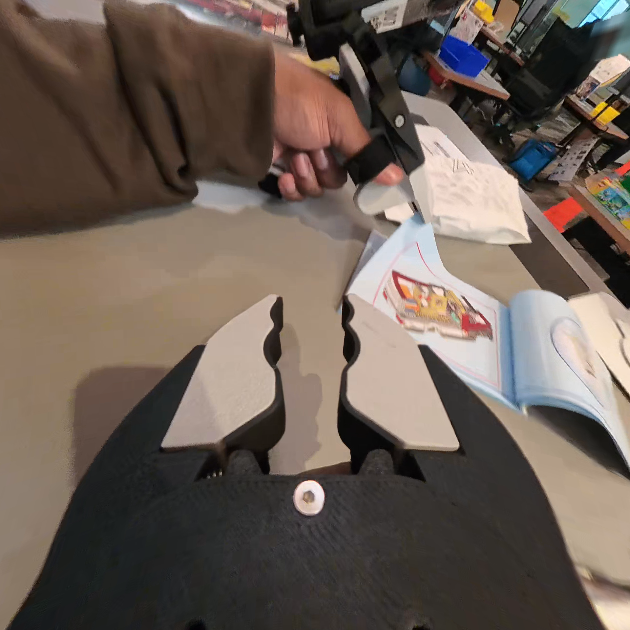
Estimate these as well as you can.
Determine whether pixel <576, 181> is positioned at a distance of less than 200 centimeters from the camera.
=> nope
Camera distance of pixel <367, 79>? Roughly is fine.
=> 18 centimeters
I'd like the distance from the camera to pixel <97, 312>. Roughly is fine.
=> 17 centimeters
